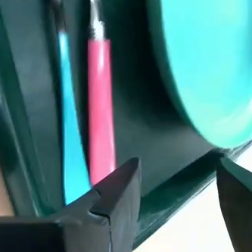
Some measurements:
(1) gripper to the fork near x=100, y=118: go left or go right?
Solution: Left for the fork near x=100, y=118.
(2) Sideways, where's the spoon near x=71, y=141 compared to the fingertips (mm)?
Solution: Close to 63 mm to the left.
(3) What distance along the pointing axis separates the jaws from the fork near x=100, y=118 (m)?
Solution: 0.046 m.
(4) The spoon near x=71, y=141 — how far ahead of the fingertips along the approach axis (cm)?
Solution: Roughly 3.5 cm.
